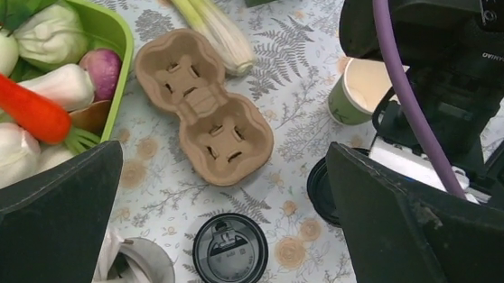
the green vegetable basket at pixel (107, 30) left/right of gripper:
left
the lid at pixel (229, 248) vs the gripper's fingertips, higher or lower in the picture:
lower
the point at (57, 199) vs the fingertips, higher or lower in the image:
lower
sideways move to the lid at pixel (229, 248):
right 4mm
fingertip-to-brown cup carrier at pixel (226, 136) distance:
331mm
